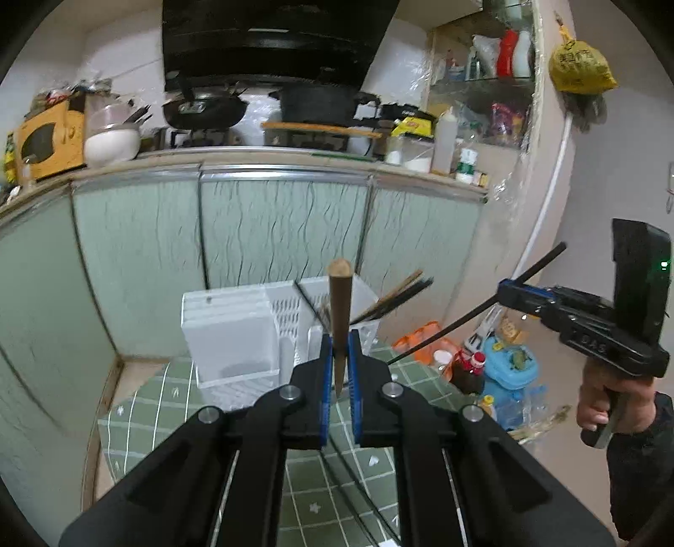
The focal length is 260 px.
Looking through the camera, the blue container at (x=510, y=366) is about 75.0 cm away.
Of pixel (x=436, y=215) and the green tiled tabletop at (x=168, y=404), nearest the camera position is the green tiled tabletop at (x=168, y=404).
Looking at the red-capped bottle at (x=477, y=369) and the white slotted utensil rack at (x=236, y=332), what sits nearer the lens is the white slotted utensil rack.
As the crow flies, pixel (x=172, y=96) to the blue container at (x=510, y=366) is 178.3 cm.
